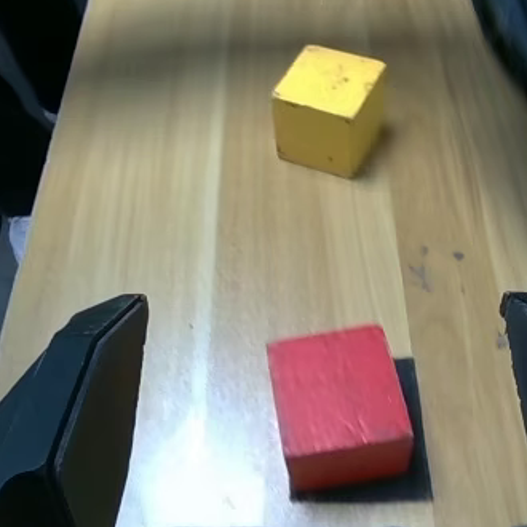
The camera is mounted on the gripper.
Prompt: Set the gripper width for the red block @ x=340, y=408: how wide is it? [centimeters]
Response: Looks like 3.7cm.

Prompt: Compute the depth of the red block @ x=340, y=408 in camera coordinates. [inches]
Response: I'd say 7.4in.

